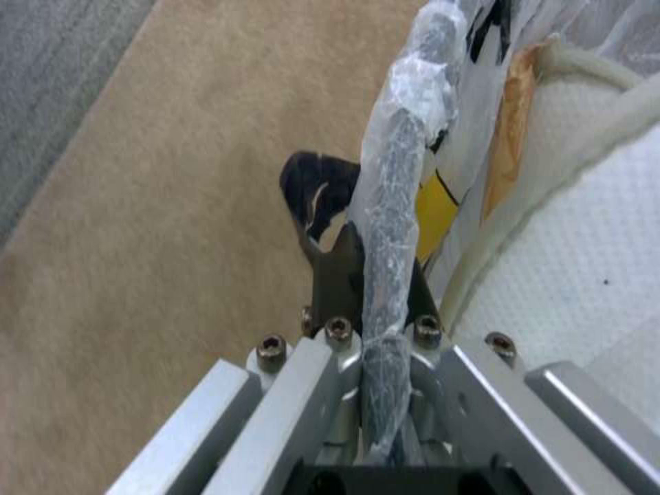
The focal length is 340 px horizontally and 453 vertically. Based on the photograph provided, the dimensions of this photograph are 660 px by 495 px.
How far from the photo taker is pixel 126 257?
0.405 m

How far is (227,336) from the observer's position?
38.3 cm

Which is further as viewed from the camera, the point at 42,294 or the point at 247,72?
the point at 247,72

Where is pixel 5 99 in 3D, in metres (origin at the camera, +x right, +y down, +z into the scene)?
(-0.460, -0.161, 0.467)

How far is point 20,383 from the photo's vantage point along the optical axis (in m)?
0.360

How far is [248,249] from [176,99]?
0.208 metres

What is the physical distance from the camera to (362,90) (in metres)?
0.490

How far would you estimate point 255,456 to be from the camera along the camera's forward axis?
2.48 inches

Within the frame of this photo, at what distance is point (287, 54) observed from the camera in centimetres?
50.4

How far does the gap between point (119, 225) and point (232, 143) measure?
0.161 metres

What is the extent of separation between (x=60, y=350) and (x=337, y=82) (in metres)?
0.430

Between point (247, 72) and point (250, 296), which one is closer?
point (250, 296)

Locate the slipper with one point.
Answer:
[584,241]

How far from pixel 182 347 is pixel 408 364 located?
34.2 cm

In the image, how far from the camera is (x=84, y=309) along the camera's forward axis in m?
0.385

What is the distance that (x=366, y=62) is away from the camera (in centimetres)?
50.5

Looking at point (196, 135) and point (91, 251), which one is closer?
point (91, 251)

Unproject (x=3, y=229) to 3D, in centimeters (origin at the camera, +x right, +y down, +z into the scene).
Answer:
(-40.8, -2.1, 41.2)
